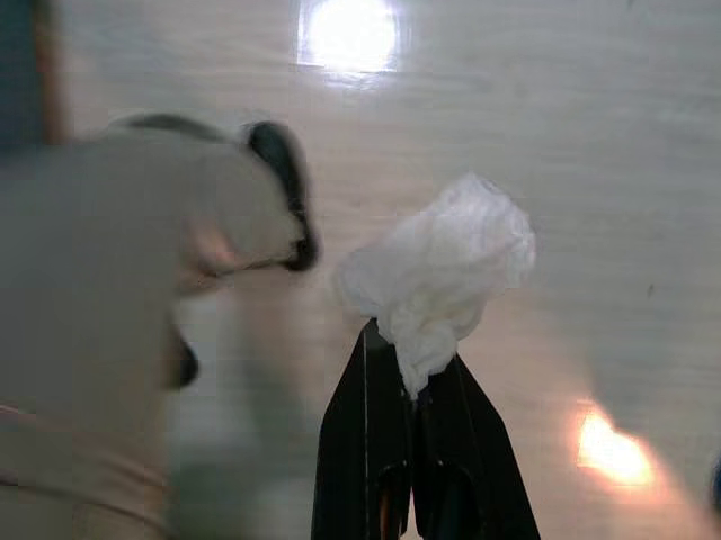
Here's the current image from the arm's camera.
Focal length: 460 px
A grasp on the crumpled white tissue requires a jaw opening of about 1 inch.
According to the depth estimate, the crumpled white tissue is 3 inches from the camera.
